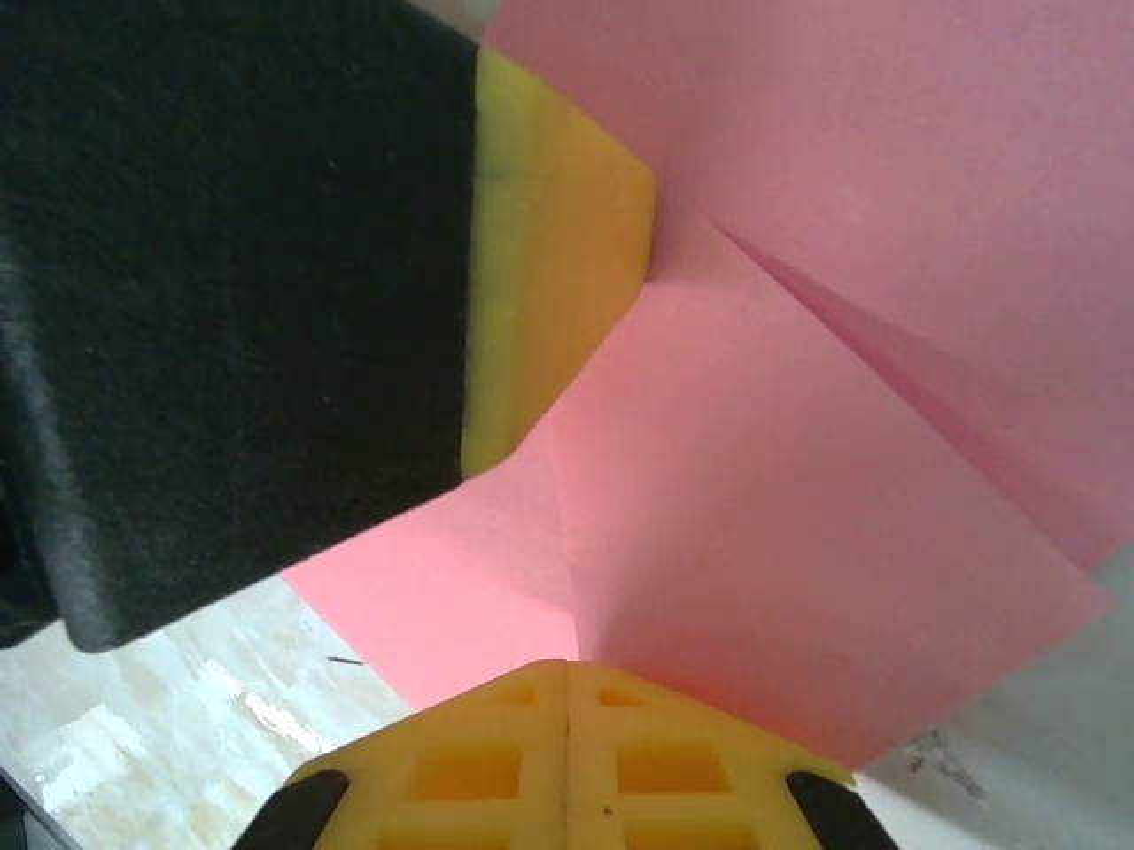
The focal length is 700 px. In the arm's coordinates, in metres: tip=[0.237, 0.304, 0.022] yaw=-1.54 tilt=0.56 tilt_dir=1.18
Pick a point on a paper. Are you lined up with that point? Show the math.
Paper: pixel (927, 158)
Where the gripper would land: (616, 648)
Gap right in the picture ≈ 0.035 m
Gap up in the picture ≈ 0.067 m
Picture right, in the arm's axes = (cos(yaw), sin(yaw)) = (cos(-1.54), sin(-1.54)) = (0.031, -1.000)
Picture up, in the arm's axes = (-sin(yaw), cos(yaw)) = (1.000, 0.031)
Move = gap right × picture right + gap up × picture up = 0.035 × (0.031, -1.000) + 0.067 × (1.000, 0.031) = (0.068, -0.033) m
New position = tip + move = (0.237, 0.304) + (0.068, -0.033) = (0.305, 0.271) m
Distance to move = √(0.068² + (-0.033)²) = 0.076 m
Lined up (within 0.02 m)? 0.076 ≥ 0.02, so no
